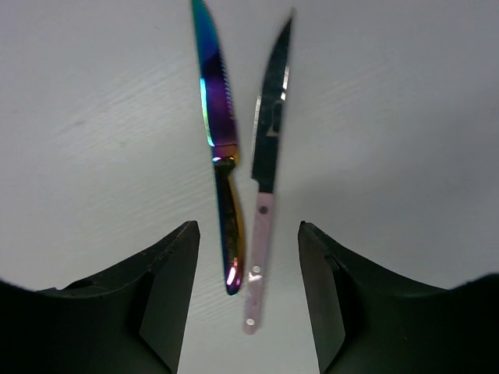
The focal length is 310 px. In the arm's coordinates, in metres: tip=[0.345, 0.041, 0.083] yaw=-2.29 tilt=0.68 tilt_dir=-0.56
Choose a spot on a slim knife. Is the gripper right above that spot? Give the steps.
Slim knife: pixel (219, 117)
Going straight down, the gripper lands at: (262, 194)
Gap right in the image ≈ -0.030 m
Gap up in the image ≈ 0.056 m
Image right, in the arm's axes = (cos(yaw), sin(yaw)) = (cos(-2.29), sin(-2.29)) = (-0.659, -0.752)
Image up, in the arm's axes = (-sin(yaw), cos(yaw)) = (0.752, -0.659)
Move = gap right · image right + gap up · image up = -0.030 · (-0.659, -0.752) + 0.056 · (0.752, -0.659) = (0.062, -0.014) m
Goal = tip + move = (0.345, 0.041) + (0.062, -0.014) = (0.407, 0.027) m
Distance to move = √(0.062² + (-0.014)²) = 0.064 m
Lined up (within 0.02 m)? 0.064 ≥ 0.02, so no
